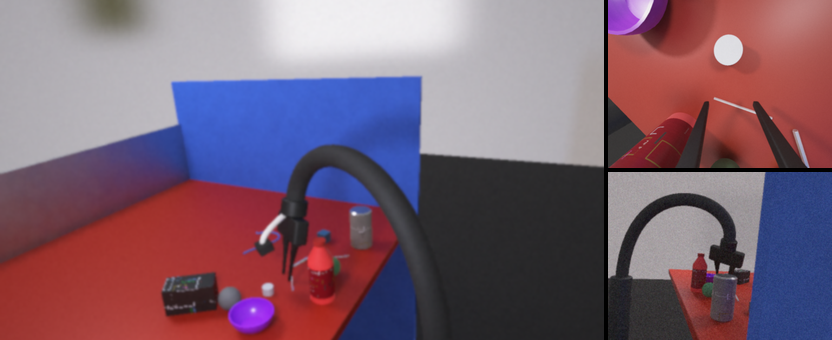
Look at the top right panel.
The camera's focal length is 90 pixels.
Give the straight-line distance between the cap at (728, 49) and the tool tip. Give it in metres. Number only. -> 0.055
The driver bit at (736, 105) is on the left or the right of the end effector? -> right
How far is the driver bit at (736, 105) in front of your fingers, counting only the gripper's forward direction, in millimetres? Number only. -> 19
